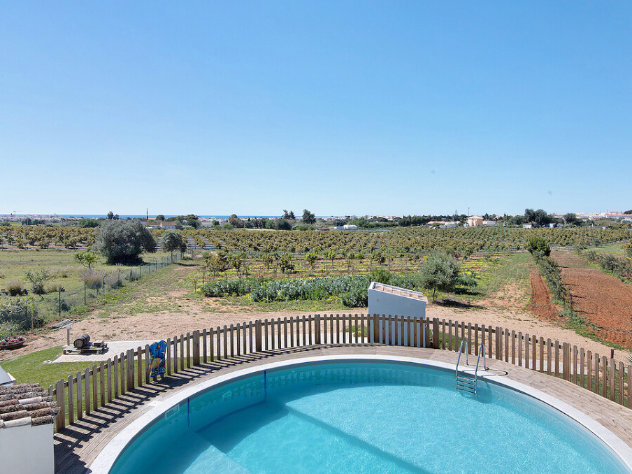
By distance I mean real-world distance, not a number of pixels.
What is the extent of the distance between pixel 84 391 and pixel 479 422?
663cm

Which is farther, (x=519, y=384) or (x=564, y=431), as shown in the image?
(x=519, y=384)

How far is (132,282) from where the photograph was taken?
69.1 feet

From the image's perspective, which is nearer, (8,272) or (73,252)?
(8,272)

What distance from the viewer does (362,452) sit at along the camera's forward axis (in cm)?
546

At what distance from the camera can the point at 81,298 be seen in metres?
15.6

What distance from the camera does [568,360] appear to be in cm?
669

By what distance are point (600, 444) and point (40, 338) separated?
519 inches

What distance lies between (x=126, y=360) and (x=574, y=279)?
27.2 meters

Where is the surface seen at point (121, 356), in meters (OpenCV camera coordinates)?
(-3.10, 1.91, 6.11)

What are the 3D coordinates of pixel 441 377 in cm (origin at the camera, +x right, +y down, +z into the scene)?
(253, 282, 750)

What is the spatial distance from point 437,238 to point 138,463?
54585mm

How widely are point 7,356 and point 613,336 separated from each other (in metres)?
17.3

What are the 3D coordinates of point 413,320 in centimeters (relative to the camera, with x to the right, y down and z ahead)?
(231, 197, 878)

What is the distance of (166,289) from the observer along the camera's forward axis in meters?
19.7

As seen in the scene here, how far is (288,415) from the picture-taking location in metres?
6.60

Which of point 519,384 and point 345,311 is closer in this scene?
point 519,384

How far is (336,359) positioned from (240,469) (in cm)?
327

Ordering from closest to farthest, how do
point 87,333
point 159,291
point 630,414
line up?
point 630,414 → point 87,333 → point 159,291

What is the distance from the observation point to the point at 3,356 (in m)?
9.48

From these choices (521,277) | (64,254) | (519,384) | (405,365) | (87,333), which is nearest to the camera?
(519,384)

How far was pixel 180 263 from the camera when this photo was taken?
106ft

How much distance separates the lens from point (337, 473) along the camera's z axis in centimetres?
508
